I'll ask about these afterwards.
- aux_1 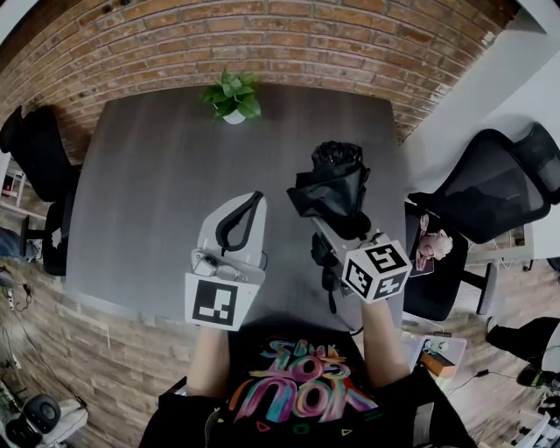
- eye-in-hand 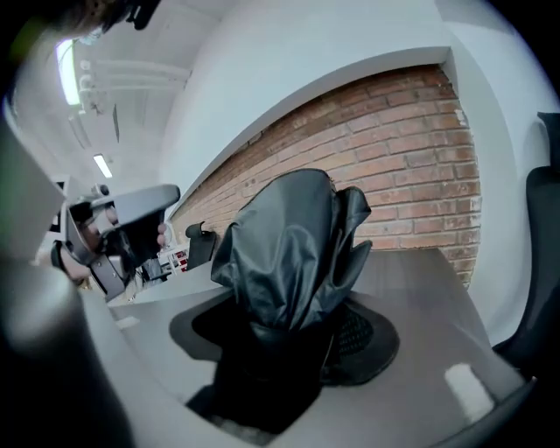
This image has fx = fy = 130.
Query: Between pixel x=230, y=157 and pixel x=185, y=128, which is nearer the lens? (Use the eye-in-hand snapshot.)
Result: Pixel x=230, y=157.
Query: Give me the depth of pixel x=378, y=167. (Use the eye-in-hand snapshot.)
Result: 15.4 in.
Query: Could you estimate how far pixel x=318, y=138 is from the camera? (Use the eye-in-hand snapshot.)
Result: 19.4 in.
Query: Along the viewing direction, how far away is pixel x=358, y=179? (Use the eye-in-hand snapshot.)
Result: 17.5 in.
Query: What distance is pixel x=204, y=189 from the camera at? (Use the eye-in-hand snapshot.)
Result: 49.3 in.
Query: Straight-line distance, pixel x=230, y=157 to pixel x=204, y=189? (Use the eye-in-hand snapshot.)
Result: 23.7 in.
